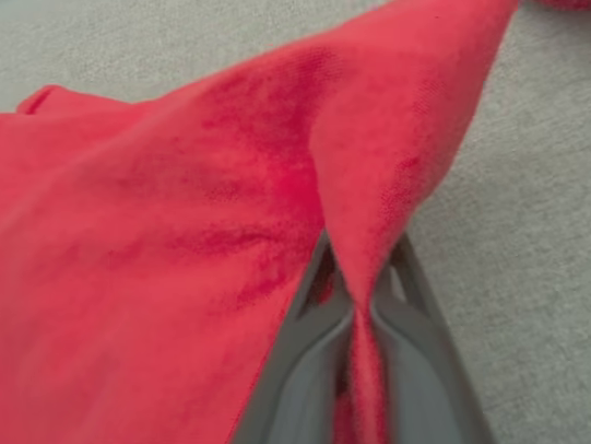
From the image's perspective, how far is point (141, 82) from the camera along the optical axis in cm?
24.6

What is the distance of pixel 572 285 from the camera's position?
13.3cm

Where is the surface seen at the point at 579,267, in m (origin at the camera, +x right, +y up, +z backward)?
(0.073, -0.012, -0.134)

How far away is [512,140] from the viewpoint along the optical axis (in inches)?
6.29

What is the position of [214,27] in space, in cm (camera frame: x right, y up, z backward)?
(-3.8, 9.1, -25.3)

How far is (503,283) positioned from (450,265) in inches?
0.58

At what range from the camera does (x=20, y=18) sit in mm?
363

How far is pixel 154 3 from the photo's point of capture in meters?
0.29

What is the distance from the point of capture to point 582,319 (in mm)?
128

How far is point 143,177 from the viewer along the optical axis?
15.0cm

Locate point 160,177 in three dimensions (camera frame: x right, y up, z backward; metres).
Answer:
(-0.036, 0.012, -0.148)

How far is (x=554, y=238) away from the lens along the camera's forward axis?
0.14 metres

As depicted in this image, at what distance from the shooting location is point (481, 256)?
14.5 cm
